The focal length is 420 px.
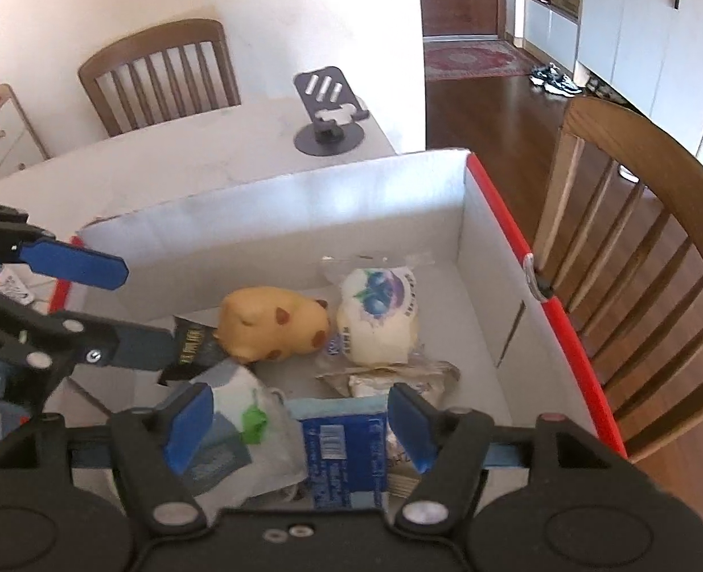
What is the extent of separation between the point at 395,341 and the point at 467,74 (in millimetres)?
2375

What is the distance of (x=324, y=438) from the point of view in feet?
0.660

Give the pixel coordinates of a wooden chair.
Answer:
(653,223)

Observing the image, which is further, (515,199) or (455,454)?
(515,199)

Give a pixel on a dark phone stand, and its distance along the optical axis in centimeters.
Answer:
(329, 114), 42.0 centimeters

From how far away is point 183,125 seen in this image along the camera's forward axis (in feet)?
1.778

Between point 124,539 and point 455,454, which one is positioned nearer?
point 124,539

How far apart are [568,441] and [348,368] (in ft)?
0.611

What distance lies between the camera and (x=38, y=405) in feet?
0.321

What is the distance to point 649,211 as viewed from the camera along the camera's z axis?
1.417m

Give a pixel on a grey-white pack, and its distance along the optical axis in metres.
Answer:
(243, 416), 0.198 metres

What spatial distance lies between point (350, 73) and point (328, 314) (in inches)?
43.17

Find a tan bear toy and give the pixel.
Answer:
(275,325)

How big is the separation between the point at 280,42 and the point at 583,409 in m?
1.208

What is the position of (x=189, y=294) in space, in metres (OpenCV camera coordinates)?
(-0.124, 0.006, 0.311)

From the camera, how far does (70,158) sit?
1.780ft

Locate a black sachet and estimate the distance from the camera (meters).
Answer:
[192,348], 0.270 meters

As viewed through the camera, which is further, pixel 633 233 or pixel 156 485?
pixel 633 233

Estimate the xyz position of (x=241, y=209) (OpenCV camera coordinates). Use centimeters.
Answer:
(-7.1, -5.0, 26.5)

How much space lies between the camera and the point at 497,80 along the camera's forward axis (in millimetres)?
2145

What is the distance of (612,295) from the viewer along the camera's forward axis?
22.05 inches

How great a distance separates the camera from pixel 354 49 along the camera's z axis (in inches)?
43.91

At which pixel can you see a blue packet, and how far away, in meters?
(340, 445), 0.200 meters
